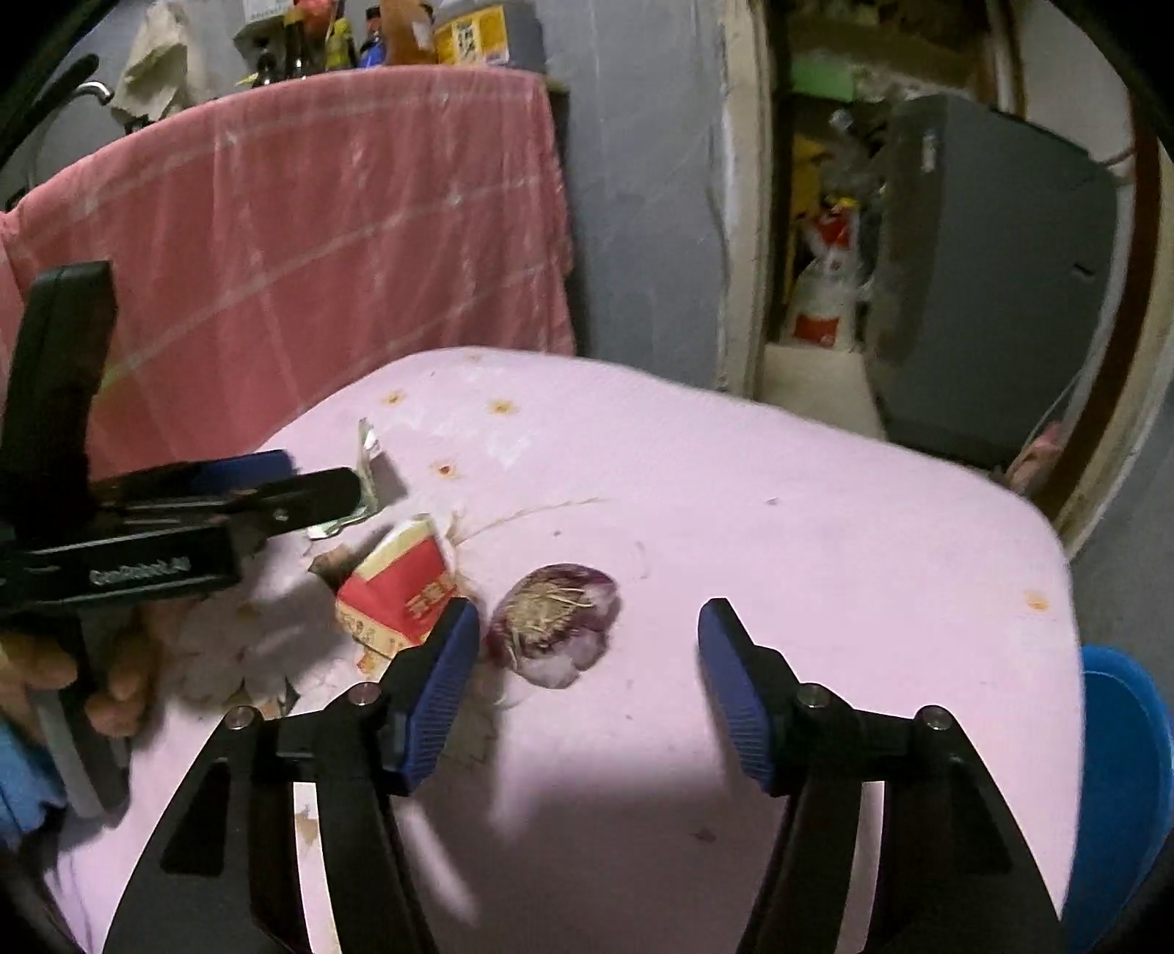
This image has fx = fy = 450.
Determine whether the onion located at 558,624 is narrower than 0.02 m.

No.

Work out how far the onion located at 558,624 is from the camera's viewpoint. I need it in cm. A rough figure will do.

13

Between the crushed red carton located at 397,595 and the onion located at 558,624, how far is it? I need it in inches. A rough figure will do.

2

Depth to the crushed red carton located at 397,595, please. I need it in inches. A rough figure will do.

4

